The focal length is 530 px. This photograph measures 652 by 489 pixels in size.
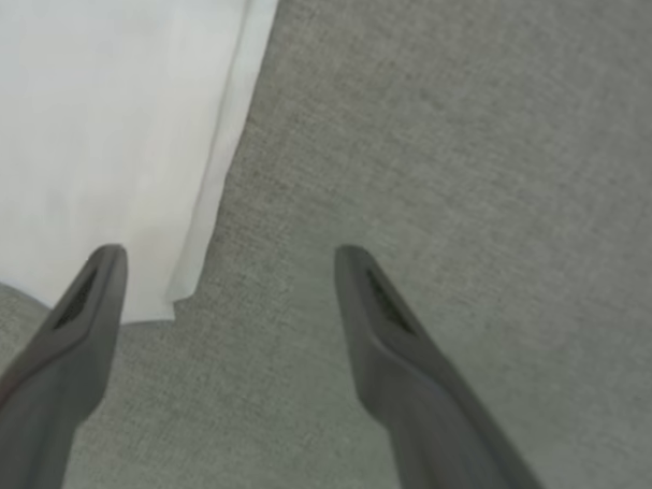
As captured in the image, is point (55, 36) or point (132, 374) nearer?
point (55, 36)

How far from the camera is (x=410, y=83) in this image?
14.6 centimetres

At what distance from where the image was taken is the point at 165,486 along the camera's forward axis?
0.157 meters

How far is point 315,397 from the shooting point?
161 millimetres

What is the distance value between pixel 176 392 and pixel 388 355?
90 millimetres

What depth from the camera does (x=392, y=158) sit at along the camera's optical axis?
14.9 cm

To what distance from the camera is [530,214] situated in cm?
16.3

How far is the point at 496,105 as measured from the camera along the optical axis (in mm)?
153

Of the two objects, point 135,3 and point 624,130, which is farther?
point 624,130

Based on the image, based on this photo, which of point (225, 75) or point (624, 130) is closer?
point (225, 75)

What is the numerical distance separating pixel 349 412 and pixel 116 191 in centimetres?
9.5

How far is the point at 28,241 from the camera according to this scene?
5.03 inches

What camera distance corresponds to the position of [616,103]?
16.4 cm

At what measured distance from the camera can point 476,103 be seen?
5.97 inches

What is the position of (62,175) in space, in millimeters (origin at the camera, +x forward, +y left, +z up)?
(127, 68, 18)

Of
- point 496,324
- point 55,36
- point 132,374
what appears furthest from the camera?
point 496,324

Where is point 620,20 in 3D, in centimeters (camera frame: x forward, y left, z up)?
(16.0, -8.1, 6.3)

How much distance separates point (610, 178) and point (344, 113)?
0.082m

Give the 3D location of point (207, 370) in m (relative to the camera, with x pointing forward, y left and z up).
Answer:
(0.152, 0.035, -0.037)

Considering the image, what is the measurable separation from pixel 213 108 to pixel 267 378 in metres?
0.080

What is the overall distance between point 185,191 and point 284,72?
0.134ft

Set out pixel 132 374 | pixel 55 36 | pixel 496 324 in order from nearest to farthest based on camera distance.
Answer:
pixel 55 36
pixel 132 374
pixel 496 324

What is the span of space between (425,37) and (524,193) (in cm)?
5.3
